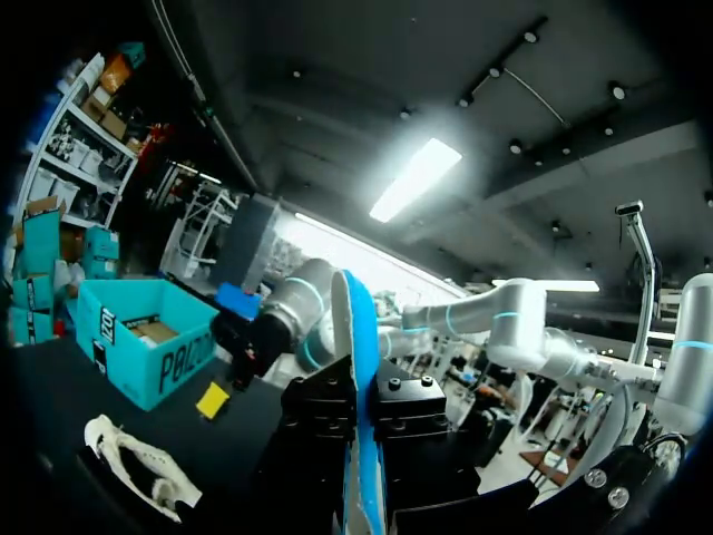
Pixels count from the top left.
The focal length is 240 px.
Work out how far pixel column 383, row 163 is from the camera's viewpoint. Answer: 301.6 centimeters
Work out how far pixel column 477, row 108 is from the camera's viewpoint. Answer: 152.9 centimeters
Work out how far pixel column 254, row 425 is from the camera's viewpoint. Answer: 44.1 centimeters
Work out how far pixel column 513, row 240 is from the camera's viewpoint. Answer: 316.9 centimeters
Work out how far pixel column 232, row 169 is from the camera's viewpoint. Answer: 381.5 centimeters
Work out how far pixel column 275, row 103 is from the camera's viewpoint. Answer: 239.8 centimeters
